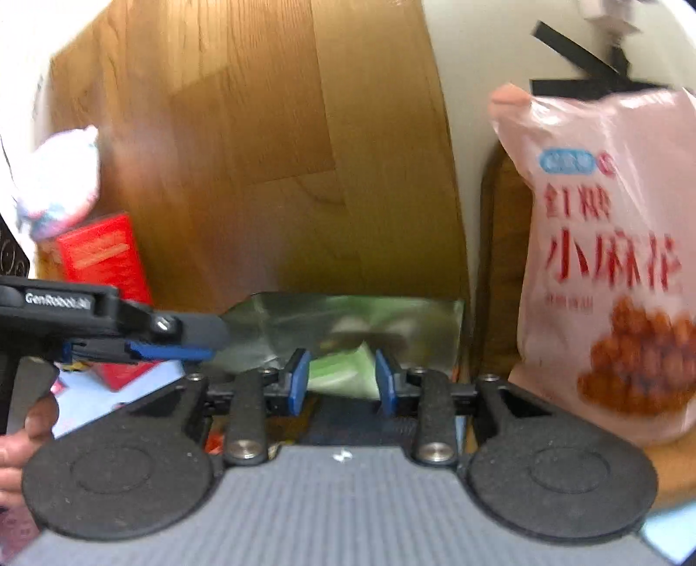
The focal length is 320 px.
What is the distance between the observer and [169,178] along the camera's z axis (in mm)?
319

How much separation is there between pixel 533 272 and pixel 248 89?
26.8cm

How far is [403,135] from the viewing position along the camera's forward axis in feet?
0.70

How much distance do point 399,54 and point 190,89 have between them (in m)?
0.21

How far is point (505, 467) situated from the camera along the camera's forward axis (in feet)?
0.15

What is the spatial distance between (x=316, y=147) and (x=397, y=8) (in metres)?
0.13

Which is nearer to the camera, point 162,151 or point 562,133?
point 562,133

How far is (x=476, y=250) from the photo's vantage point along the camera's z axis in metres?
0.25

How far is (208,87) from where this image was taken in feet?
0.84

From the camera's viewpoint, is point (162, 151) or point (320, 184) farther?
point (162, 151)

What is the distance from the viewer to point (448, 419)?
6.8 centimetres

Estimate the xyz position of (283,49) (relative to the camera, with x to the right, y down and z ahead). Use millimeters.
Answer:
(-47, -189, 216)

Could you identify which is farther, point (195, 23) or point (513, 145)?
point (195, 23)

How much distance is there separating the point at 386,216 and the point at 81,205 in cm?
39.0

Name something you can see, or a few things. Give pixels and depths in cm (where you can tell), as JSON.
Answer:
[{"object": "green-and-silver foil packet", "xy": [343, 373]}, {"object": "wooden floor", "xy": [261, 131], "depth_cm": 25.3}, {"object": "small white pouch", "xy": [57, 174]}, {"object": "red box", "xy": [105, 261], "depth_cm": 29.7}, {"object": "pink snack bag", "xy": [609, 261], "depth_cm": 13.0}]

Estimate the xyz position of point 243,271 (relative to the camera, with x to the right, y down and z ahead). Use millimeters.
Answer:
(-102, -7, 330)

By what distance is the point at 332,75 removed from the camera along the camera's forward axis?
0.21 metres

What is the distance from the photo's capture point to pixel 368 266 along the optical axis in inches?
10.90
